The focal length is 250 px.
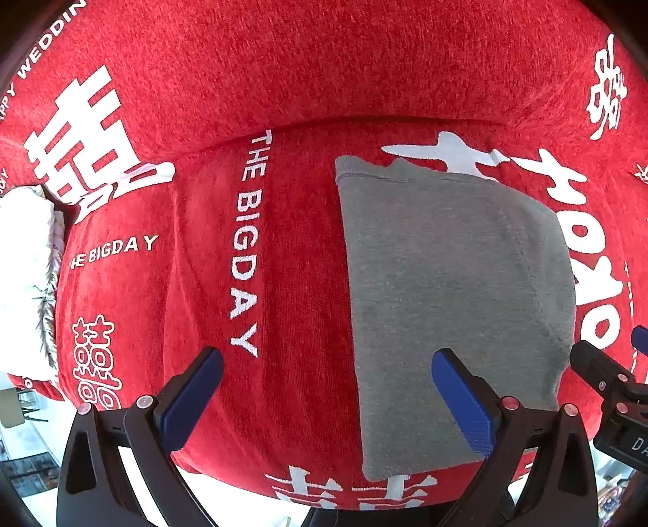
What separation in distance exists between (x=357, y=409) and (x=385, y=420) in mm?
45

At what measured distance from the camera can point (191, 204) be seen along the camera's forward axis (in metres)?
0.306

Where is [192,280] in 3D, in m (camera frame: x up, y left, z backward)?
(-0.004, 0.153, -0.263)

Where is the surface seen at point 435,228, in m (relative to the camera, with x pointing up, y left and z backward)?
(0.039, -0.091, -0.185)

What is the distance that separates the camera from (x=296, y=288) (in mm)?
234

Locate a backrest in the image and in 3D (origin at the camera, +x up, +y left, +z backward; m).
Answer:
[324,61], at (0.200, -0.001, -0.169)

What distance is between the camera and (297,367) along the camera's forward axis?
0.216 metres

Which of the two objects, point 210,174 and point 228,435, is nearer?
point 228,435

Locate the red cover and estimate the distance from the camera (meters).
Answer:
[284, 284], 0.237 meters

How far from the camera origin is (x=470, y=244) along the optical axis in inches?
6.89

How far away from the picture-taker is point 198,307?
25.2 cm

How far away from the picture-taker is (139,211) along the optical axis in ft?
1.049

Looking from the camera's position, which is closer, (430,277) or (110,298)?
(430,277)

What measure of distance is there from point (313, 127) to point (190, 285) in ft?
0.830

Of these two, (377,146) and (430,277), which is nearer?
(430,277)

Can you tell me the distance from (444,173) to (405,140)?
0.086 m

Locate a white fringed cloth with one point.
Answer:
(24,264)

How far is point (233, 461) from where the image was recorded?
21.6 cm

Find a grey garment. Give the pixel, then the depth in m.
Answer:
[450, 292], 0.167 m

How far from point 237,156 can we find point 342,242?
20.4cm

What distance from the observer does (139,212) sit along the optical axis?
0.319 meters
